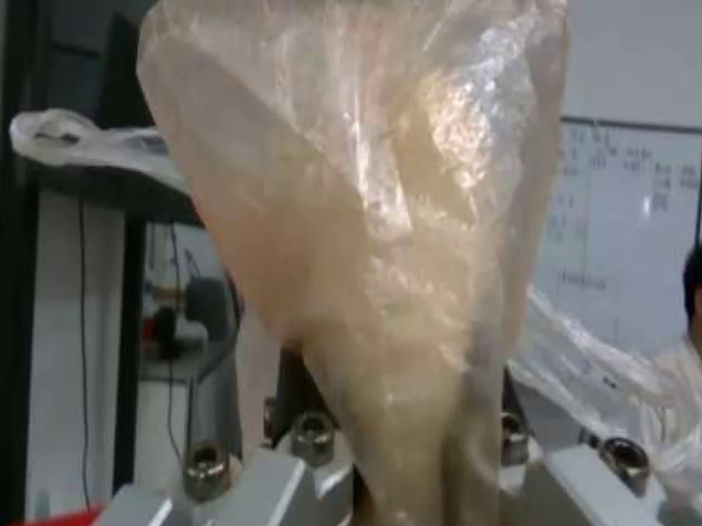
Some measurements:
- what is distance of point (175, 277) to the camera
- 2.38 metres.
- If you measured from the camera, would point (693, 18) or point (12, 493) be closer?
- Point (12, 493).
- What's the distance between point (163, 433) and point (69, 334)?
- 0.78 metres.
